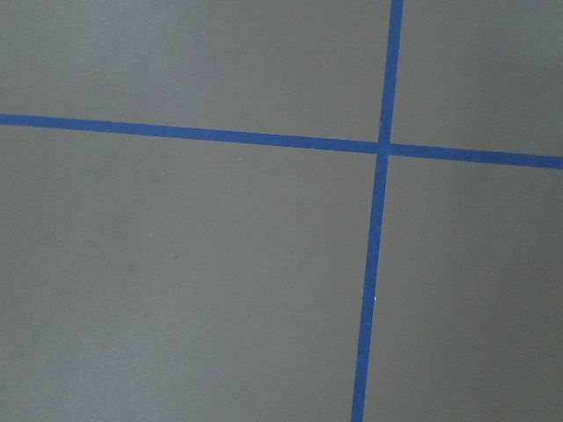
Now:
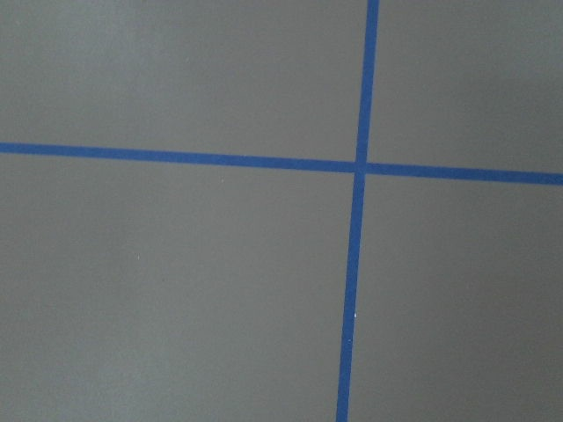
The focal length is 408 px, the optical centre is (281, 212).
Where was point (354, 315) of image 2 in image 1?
[374, 298]
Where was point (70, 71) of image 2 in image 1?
[82, 42]
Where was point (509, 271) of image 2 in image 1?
[532, 256]
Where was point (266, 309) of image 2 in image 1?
[282, 291]
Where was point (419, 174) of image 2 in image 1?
[443, 156]
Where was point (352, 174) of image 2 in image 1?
[374, 155]
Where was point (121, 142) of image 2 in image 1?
[135, 118]
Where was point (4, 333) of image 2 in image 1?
[10, 313]
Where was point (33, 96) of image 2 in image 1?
[43, 67]
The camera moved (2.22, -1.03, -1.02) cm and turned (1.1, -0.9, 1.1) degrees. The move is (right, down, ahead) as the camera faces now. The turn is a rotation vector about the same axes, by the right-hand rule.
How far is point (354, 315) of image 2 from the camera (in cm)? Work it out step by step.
Match in image 1: (374, 298)
Lens distortion: small
Corrected for the turn = (374, 298) rotated by (-1.1, 0.9, -1.1) degrees = (383, 305)
Disparity in x = 383 - 354 = 29 px
Pixels from centre = 383 - 281 = 102 px
Depth = (focal length · move right - pixels from centre · move ahead) / disparity = (408 · 2.22 - 102 · (-1.02)) / 29 = (905.76 - (-104.04)) / 29 = 1009.8 / 29 = 34.8 cm
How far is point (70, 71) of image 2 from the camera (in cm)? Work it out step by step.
Match in image 1: (82, 42)
Lens distortion: small
Corrected for the turn = (82, 42) rotated by (-1.1, 0.9, -1.1) degrees = (88, 56)
Disparity in x = 88 - 70 = 18 px
Pixels from centre = 88 - 281 = -193 px
Depth = (focal length · move right - pixels from centre · move ahead) / disparity = (408 · 2.22 - (-193) · (-1.02)) / 18 = (905.76 - 196.86) / 18 = 708.9 / 18 = 39.4 cm
